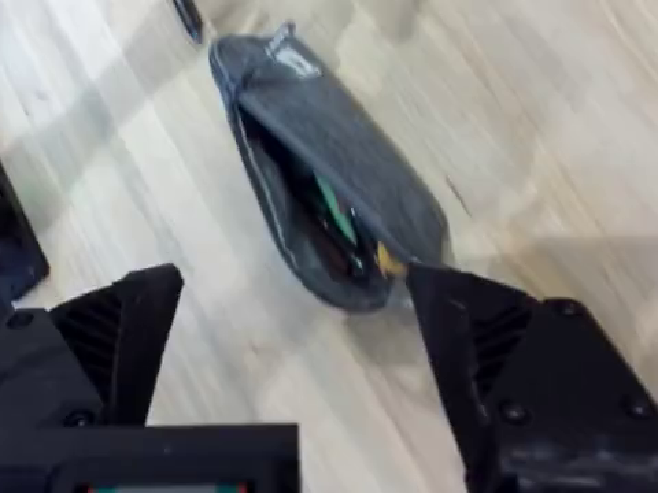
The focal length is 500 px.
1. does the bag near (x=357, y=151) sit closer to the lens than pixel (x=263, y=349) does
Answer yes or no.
Yes
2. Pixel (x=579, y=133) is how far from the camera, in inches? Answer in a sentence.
From the viewpoint of this photo, pixel (x=579, y=133) is 13.6 in away.
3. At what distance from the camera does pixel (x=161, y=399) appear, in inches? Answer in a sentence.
Pixel (x=161, y=399) lies at roughly 18.2 in from the camera.
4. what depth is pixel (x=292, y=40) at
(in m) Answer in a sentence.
The z-distance from the camera to pixel (x=292, y=40) is 0.386 m.
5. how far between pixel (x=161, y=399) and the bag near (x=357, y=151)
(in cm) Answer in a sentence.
The bag near (x=357, y=151) lies at a distance from pixel (x=161, y=399) of about 30.2 cm.
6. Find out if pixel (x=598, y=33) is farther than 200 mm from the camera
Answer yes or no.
Yes
